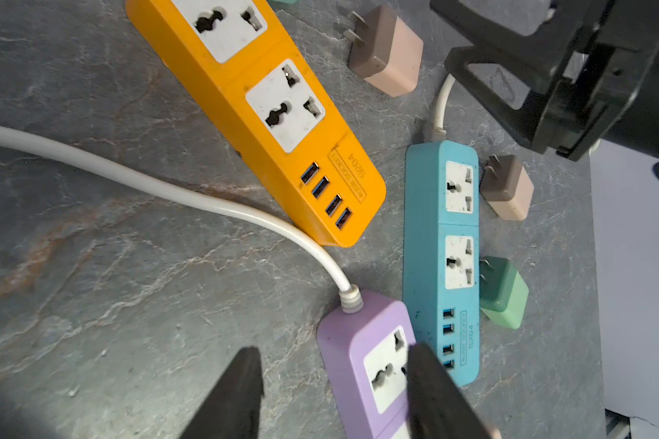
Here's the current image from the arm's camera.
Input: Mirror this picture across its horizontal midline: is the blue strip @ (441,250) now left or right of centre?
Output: Right.
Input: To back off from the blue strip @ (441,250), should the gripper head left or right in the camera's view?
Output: Left.
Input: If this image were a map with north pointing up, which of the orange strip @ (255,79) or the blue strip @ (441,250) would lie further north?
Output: The orange strip.
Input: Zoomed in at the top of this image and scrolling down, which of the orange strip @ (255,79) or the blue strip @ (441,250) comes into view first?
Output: The orange strip.
